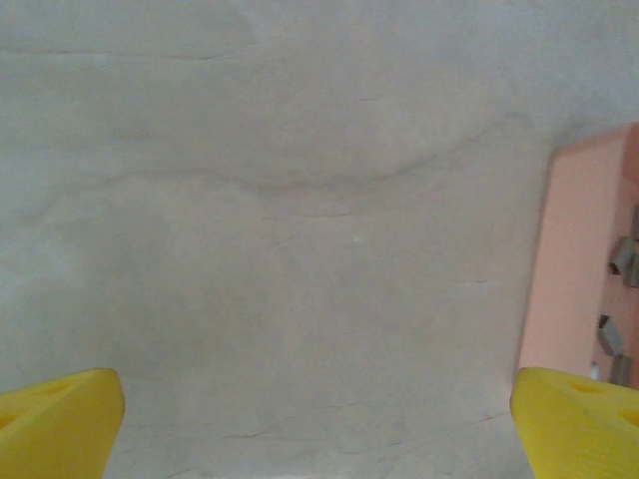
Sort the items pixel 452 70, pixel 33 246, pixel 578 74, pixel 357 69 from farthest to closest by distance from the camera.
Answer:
pixel 578 74 > pixel 452 70 > pixel 357 69 > pixel 33 246

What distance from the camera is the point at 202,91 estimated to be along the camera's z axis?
0.16 meters

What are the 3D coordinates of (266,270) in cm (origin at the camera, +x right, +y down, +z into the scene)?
(-2.0, 1.3, 16.8)

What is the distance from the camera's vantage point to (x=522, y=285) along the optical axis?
23.7cm

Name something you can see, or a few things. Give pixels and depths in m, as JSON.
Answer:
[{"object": "tray", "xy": [574, 270], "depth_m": 0.213}]

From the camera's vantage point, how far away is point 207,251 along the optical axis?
0.517ft

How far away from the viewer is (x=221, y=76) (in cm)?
15.9

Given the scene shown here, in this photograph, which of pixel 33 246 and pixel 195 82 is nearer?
pixel 33 246

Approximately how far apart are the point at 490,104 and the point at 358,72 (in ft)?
0.29

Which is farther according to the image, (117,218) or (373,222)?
(373,222)

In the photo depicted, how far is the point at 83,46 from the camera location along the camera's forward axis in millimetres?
138

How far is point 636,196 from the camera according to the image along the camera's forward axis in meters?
0.28

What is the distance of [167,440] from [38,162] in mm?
113

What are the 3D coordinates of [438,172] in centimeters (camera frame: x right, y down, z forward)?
(6.6, -3.6, 20.8)

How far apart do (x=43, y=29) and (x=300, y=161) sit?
0.337 feet

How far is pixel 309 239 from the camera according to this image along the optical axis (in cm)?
17.6

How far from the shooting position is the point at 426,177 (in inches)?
8.04

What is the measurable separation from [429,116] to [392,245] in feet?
0.23
